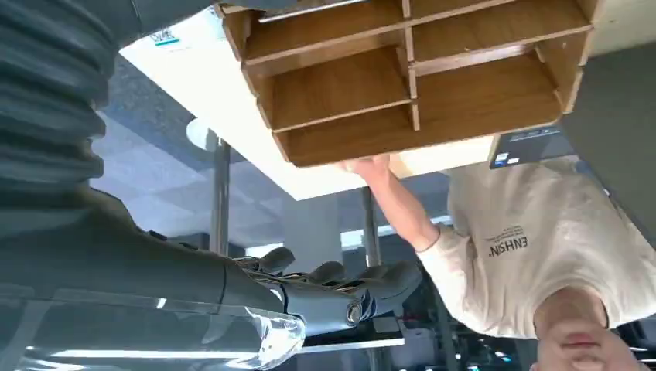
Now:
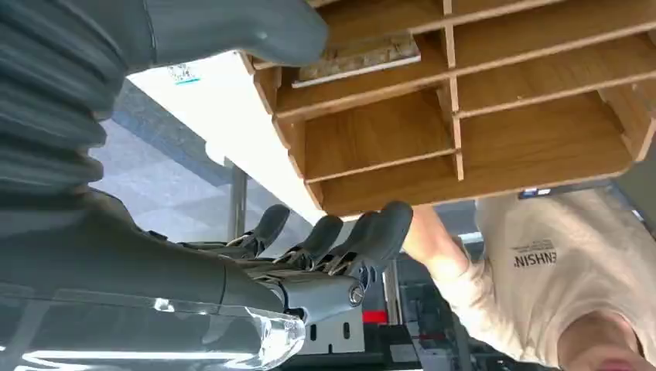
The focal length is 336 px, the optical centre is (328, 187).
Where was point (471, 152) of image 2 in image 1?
[426, 106]
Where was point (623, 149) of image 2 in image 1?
[555, 102]
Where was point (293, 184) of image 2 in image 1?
[271, 154]
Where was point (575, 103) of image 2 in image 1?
[519, 61]
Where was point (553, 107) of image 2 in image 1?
[500, 65]
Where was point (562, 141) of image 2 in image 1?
[506, 95]
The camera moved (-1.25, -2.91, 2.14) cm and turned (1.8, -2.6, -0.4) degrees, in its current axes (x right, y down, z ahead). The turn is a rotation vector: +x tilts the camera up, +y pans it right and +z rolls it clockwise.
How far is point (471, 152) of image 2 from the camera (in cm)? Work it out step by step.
Match in image 1: (426, 106)
Lens distortion: small
Without the rotation = (426, 106) rotated by (-1.8, 2.6, 0.4) degrees = (443, 117)
Shift in y = 117 - 152 = -35 px
Pixels from centre = 117 - 187 = -70 px
Depth = (focal length × move down - pixels from centre × move ahead) / shift = (336 × (-2.91) - (-70) × 2.14) / (-35) = (-977.76 - (-149.8)) / (-35) = -827.96 / (-35) = 23.7 cm
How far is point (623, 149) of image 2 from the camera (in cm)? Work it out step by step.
Match in image 1: (555, 102)
Lens distortion: small
Without the rotation = (555, 102) rotated by (-1.8, 2.6, 0.4) degrees = (577, 112)
Shift in x = 577 - 623 = -46 px
Pixels from centre = 577 - 328 = 249 px
Depth = (focal length × move right - pixels from centre × move ahead) / shift = (336 × (-1.25) - 249 × 2.14) / (-46) = (-420 - 532.86) / (-46) = -952.86 / (-46) = 20.7 cm
